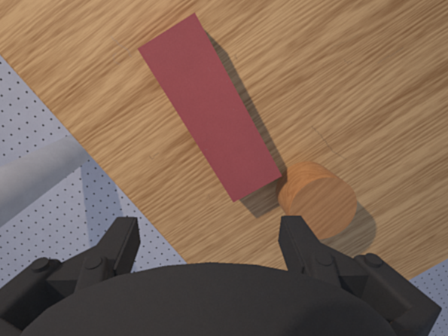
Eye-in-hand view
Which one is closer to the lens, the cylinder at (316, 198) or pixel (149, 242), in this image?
cylinder at (316, 198)
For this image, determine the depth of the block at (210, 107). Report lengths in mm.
146
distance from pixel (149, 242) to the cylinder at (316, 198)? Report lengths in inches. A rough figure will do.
38
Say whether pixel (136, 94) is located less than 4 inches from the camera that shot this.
No.
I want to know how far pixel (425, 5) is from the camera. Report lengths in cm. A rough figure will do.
16
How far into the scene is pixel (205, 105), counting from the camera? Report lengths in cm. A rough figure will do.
15
